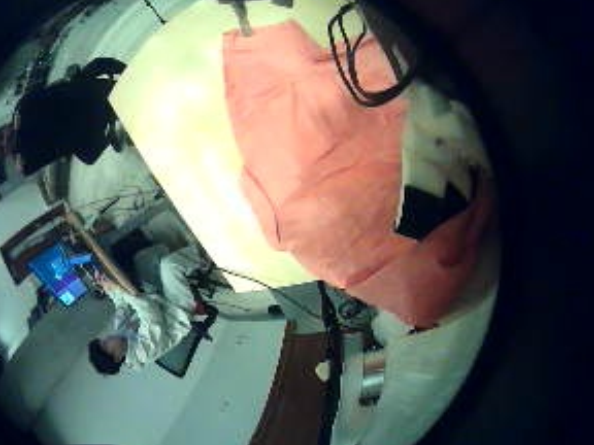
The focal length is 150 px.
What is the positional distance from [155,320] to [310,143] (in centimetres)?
108.4

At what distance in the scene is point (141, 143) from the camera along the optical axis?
234 mm

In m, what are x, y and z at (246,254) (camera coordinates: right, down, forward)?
(-0.128, 0.084, 0.387)

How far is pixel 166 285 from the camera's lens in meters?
0.684

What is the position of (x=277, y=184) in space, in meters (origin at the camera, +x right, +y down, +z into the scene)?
(-0.027, -0.058, 0.237)

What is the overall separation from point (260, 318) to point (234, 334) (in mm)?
402

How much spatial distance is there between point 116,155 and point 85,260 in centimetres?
121.9

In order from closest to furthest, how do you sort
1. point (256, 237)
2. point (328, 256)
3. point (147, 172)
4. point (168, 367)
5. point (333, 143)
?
point (333, 143), point (328, 256), point (256, 237), point (168, 367), point (147, 172)

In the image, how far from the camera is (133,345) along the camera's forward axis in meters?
0.363

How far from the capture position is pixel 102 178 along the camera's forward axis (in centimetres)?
82.5

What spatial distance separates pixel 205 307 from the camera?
99.4cm

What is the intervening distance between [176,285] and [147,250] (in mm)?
429

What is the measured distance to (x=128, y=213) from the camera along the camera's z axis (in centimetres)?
105.6

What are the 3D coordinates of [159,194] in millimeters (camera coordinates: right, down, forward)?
(-916, -236, 781)

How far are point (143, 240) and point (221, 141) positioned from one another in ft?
6.236

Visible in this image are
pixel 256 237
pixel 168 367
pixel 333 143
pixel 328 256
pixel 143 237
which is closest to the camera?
pixel 333 143

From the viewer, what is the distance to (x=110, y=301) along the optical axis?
2.299 ft

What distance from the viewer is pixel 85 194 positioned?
841 millimetres

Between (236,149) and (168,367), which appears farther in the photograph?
(168,367)

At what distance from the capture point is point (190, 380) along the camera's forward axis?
866 mm

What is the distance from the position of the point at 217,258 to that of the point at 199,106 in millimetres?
393

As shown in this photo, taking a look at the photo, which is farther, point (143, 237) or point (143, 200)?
point (143, 237)

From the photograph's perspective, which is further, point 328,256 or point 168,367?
point 168,367
